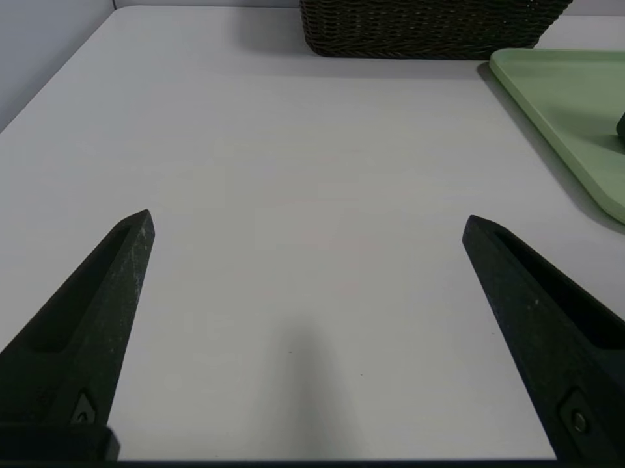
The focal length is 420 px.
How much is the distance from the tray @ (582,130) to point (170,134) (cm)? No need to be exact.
33

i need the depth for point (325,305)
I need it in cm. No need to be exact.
22

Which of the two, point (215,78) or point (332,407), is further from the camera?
point (215,78)

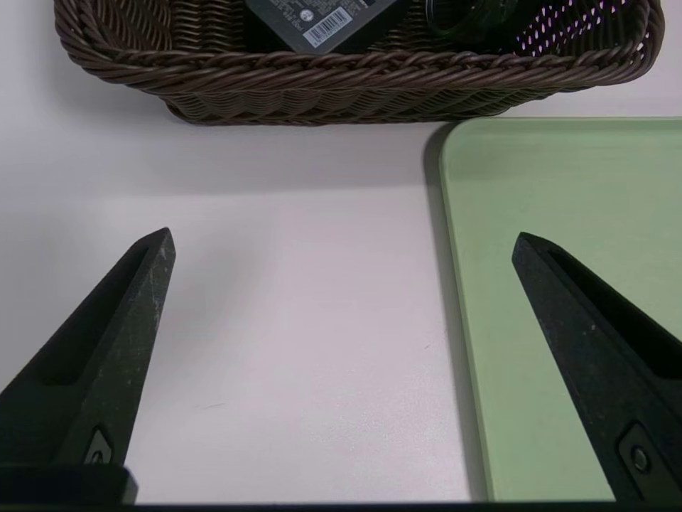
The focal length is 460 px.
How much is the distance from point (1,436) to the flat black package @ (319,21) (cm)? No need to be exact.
27

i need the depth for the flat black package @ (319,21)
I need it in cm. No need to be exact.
27

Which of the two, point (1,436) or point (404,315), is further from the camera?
point (404,315)

